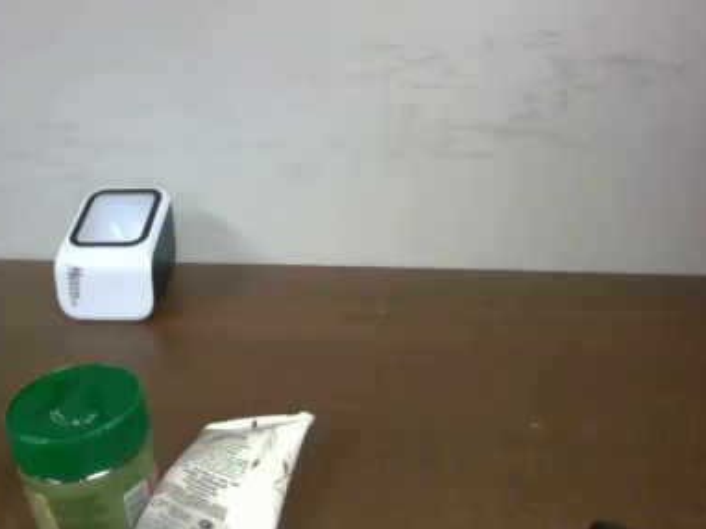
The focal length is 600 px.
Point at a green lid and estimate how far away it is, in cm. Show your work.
Location: (76, 417)
Edge pixels: (9, 440), (143, 404)
Apparent span = sqrt((143 - 9)^2 + (440 - 404)^2) = 139 px
Real span: about 6.2 cm
Distance from the camera = focal length * real span / apparent span = 600 * 6.2 / 139 = 26.8 cm
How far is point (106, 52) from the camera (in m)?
0.568
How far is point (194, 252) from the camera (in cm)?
65.4
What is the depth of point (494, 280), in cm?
58.3
